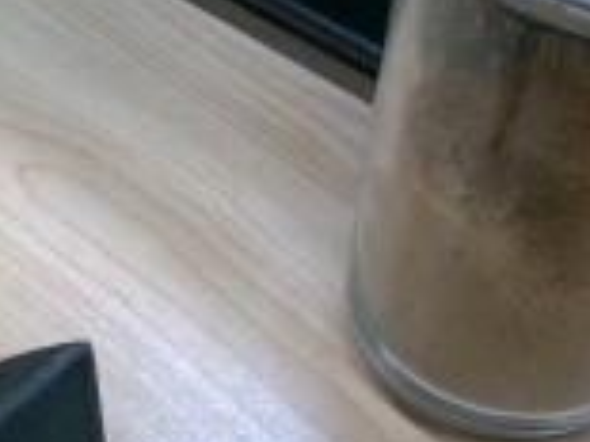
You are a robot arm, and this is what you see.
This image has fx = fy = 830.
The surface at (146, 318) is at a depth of 0.130 metres.
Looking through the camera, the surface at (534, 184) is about 0.088 metres away.
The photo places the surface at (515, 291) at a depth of 0.097 metres.
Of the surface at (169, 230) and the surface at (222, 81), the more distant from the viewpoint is the surface at (222, 81).
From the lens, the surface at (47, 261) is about 0.138 metres away.
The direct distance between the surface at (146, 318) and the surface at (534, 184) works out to 0.067 metres.
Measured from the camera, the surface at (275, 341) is 0.129 metres away.
